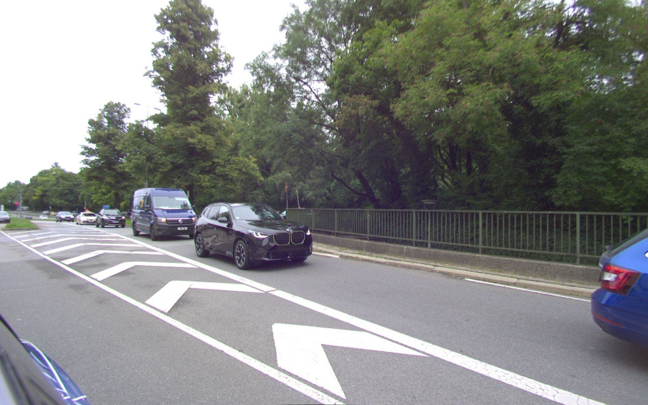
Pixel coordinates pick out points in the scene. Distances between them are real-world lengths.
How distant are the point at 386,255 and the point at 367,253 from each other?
2.75ft

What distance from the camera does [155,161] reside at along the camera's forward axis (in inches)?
1099

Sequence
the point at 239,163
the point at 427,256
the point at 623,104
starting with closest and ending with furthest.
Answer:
the point at 427,256
the point at 623,104
the point at 239,163

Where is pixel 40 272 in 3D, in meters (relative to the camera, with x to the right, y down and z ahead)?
(-6.84, 1.69, 8.26)

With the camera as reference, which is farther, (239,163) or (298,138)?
(239,163)

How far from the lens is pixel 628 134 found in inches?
403

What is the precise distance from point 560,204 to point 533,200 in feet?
5.41

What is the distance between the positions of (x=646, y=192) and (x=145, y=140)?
3330 centimetres

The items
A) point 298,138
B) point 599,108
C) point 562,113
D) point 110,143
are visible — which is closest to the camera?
point 599,108

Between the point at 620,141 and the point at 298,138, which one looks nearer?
the point at 620,141

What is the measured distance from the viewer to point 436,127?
34.6 feet

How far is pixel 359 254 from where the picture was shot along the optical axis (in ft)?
33.0

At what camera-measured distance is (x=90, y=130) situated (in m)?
46.3

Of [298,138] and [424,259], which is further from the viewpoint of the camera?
[298,138]

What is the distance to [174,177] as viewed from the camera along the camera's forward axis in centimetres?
2885

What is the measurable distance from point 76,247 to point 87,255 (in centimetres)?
341

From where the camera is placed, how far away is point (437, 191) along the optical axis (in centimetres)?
1679

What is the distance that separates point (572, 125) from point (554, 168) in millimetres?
2538

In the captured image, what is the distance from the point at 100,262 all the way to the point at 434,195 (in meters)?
13.9

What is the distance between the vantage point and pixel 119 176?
4643 cm

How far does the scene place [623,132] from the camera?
9981mm

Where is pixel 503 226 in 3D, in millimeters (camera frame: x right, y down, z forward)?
(7456, 971, 13579)

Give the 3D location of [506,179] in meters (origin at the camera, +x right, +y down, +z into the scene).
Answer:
(7.49, -0.87, 13.47)
